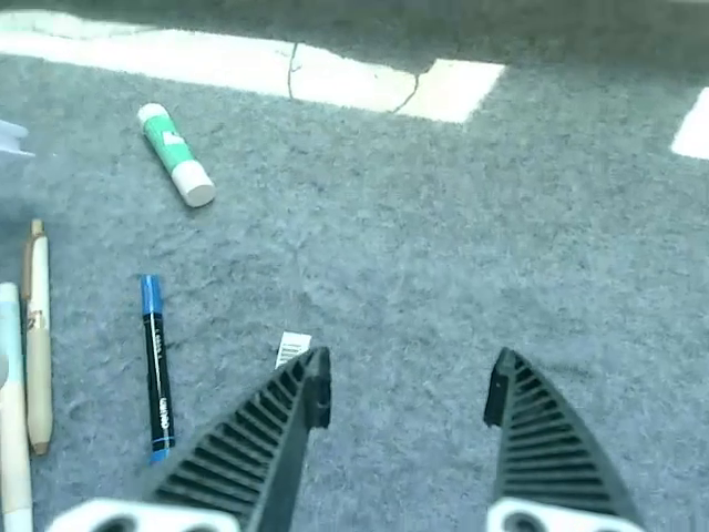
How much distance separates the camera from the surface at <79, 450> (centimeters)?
25.0cm
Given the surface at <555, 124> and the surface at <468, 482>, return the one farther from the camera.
The surface at <555, 124>
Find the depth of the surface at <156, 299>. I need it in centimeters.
28.0cm
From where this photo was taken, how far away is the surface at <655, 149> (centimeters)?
32.9cm
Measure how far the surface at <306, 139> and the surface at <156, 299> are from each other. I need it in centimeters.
14.4cm
